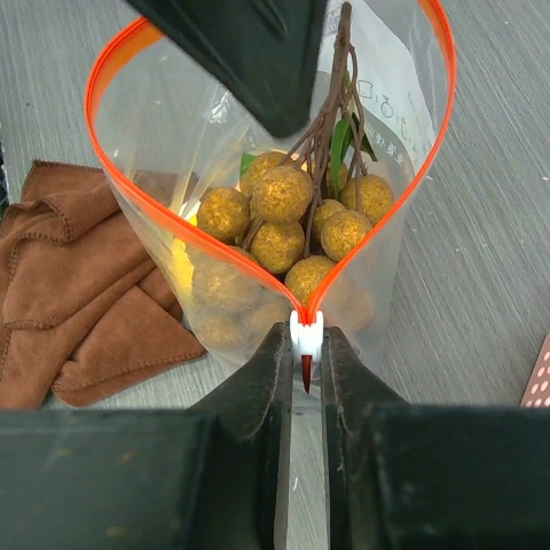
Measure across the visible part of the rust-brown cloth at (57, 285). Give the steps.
Real size ≈ 17.1 cm
Edge pixels: (21, 202), (105, 396)
Size in pixels = sqrt((105 - 21)^2 + (396 - 202)^2) = 211 px
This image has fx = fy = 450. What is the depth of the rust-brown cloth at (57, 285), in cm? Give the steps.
Distance from the camera = focal length * real size / size in pixels = 450 * 17.1 / 211 = 36.5 cm
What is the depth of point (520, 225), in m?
0.42
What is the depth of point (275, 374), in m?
0.10
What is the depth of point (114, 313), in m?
0.34
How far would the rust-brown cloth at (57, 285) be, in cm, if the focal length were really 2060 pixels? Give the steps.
Distance from the camera = focal length * real size / size in pixels = 2060 * 17.1 / 211 = 166.9 cm
